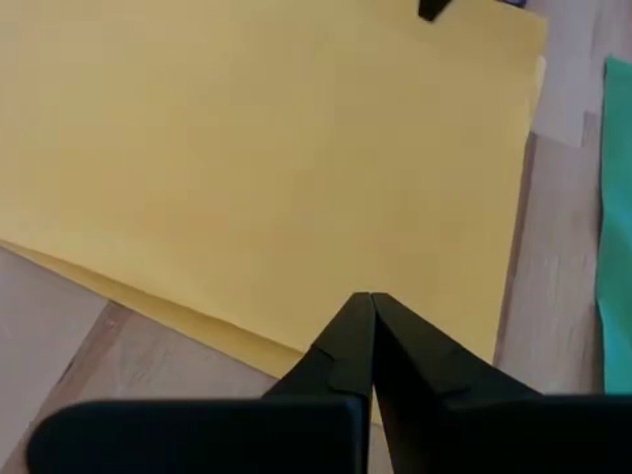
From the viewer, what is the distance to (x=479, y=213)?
202mm

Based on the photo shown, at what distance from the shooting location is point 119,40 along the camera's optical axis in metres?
0.227

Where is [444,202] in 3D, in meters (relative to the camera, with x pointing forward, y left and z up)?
(0.202, -0.062, 0.017)

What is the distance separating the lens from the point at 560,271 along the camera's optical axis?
0.632 feet

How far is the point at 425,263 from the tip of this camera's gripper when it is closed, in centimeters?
8.6

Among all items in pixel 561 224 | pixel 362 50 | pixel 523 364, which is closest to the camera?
pixel 523 364

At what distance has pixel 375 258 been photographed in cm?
18.6

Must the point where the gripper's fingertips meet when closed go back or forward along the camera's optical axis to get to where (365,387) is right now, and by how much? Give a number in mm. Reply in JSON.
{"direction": "back", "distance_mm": 48}

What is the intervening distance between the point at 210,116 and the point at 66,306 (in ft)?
0.347

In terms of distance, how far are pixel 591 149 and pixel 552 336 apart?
11.7 centimetres

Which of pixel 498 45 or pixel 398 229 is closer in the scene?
pixel 398 229

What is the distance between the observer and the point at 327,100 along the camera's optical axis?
0.734 feet

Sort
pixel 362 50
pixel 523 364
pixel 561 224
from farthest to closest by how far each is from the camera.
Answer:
1. pixel 362 50
2. pixel 561 224
3. pixel 523 364

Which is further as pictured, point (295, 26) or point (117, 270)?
point (295, 26)

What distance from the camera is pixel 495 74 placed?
246mm

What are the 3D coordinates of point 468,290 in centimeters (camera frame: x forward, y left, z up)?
(18.4, -6.7, -2.3)

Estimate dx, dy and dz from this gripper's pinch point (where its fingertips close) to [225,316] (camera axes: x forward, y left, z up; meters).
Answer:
(0.059, 0.051, -0.011)

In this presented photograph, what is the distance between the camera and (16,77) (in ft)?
0.687

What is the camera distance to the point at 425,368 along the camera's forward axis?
0.218ft

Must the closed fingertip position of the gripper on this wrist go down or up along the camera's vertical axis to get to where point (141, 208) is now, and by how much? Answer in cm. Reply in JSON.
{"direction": "up", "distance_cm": 3.2}

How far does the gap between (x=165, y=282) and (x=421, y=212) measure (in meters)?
0.117

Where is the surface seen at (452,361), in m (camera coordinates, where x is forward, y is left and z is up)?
(0.068, -0.022, -0.020)

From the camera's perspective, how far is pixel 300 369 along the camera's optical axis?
67 mm

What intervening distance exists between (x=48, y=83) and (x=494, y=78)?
237mm

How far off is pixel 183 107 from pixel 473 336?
0.172m

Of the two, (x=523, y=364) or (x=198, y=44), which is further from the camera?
(x=198, y=44)

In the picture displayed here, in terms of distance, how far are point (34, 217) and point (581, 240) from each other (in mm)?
246
